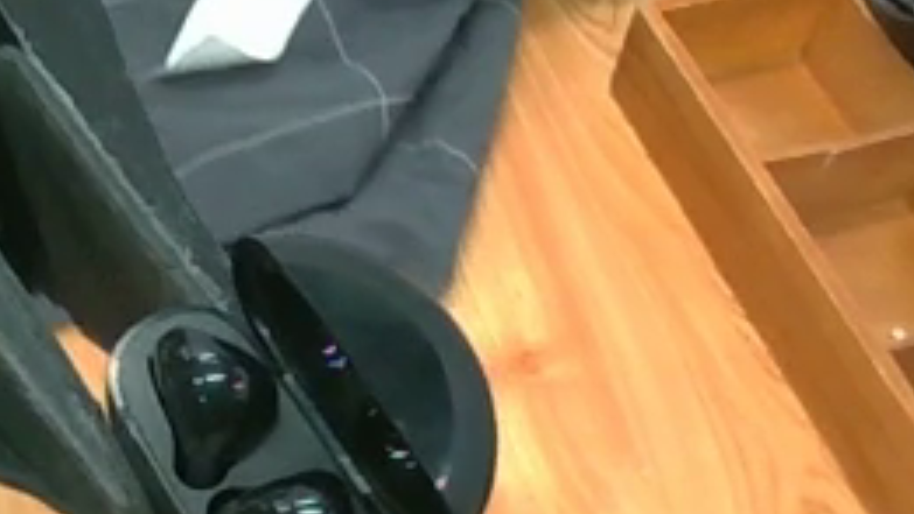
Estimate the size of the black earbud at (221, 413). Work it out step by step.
Physical size ≈ 1.7 cm
Edge pixels: (202, 335), (234, 467)
Apparent size = √((234 - 202)² + (467 - 335)²) = 136 px
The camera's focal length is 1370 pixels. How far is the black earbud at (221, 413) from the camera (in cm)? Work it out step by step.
Distance = focal length · physical size / apparent size = 1370 · 1.7 / 136 = 17.1 cm
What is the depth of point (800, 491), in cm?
47.8
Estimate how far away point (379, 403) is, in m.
0.161
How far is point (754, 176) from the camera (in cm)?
48.9
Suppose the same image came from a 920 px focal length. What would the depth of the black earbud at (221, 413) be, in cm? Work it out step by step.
Distance = focal length · physical size / apparent size = 920 · 1.7 / 136 = 11.5 cm
